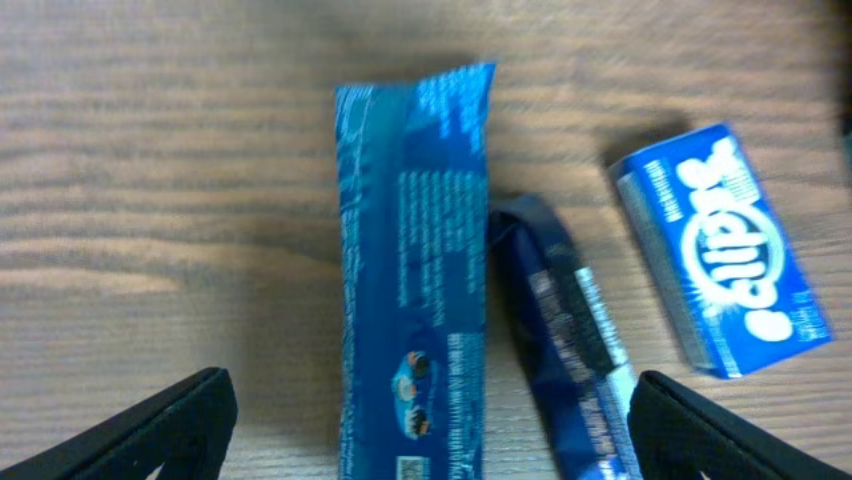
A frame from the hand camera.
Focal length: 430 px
To line the gripper up with the blue packet located at <413, 168> in its own frame, it must move 3.6 cm up.
The fingertips would draw level with the blue packet located at <413, 168> after a forward move of 4.9 cm.
The sideways correction needed to align the end effector with the blue packet located at <413, 168> is 0.4 cm left.
